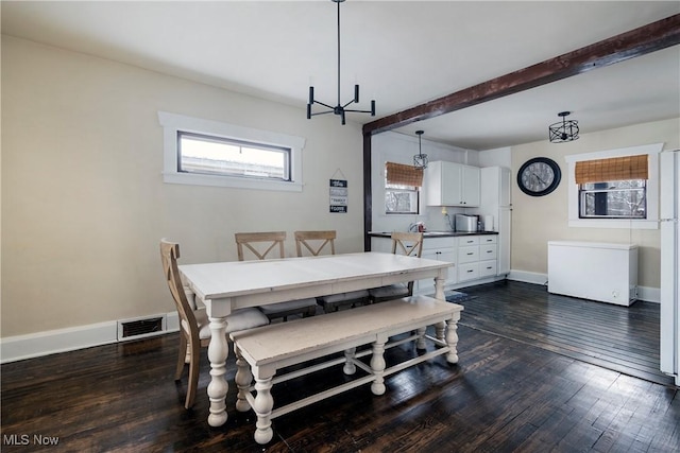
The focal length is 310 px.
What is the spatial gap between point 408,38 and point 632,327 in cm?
364

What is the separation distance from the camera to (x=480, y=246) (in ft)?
17.3

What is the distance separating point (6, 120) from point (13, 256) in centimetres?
105

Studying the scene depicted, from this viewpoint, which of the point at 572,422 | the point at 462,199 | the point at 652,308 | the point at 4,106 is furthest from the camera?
the point at 462,199

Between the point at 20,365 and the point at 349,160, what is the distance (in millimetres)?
3781

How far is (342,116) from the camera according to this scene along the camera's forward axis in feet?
8.11

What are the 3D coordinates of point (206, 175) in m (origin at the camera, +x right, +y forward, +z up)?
(-1.38, 3.25, 0.53)

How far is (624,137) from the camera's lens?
4.50 metres

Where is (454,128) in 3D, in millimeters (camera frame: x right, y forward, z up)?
(1726, 4754, 1477)

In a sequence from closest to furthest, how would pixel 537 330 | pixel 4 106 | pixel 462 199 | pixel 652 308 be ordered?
1. pixel 4 106
2. pixel 537 330
3. pixel 652 308
4. pixel 462 199

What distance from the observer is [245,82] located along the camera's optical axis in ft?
10.4

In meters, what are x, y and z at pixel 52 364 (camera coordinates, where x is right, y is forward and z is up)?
(-2.20, 2.40, -1.05)

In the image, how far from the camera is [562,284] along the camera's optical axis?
4.58 meters

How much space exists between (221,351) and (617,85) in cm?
428

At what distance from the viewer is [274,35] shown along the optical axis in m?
2.37

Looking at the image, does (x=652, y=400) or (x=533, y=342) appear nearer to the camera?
(x=652, y=400)

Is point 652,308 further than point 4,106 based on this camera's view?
Yes

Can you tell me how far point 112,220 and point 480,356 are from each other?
3379 millimetres

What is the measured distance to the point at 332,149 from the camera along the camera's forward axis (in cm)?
420

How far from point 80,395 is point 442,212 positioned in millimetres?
5268

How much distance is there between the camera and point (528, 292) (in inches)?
188

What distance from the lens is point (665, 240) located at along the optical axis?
7.30 ft

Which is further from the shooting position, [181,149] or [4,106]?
[181,149]
